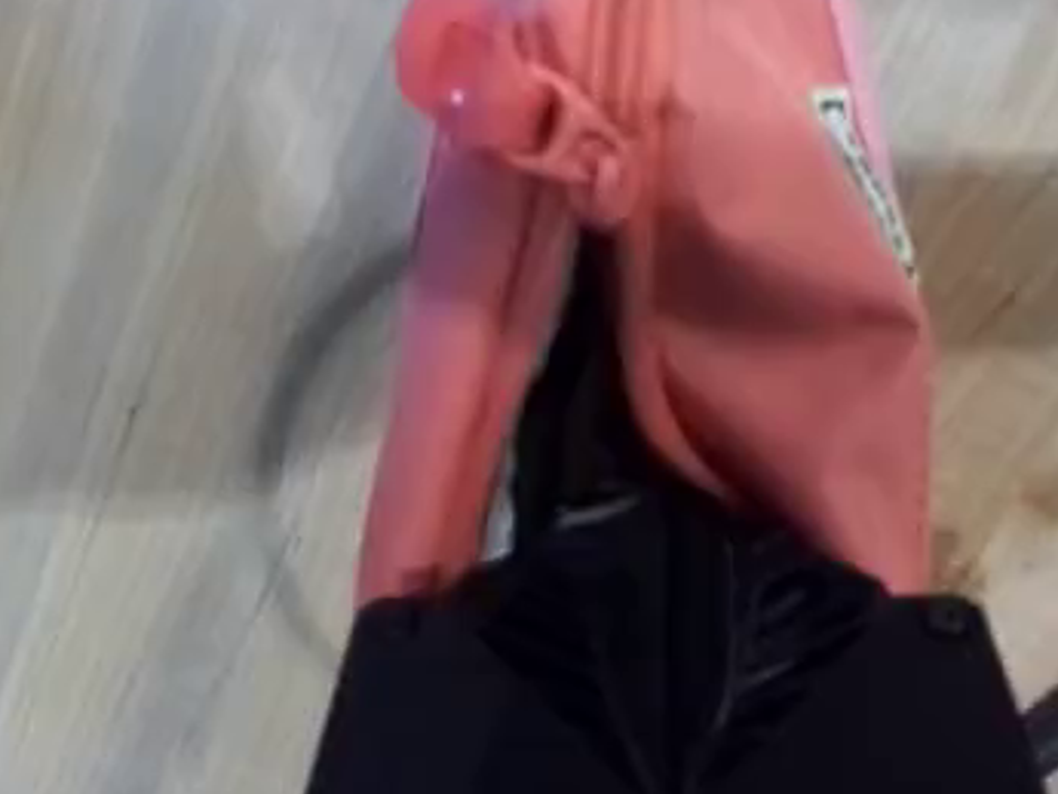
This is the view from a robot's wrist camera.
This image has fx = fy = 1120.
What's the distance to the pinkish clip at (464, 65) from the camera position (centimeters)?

17.0 cm

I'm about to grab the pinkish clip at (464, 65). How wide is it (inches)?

0.7 in

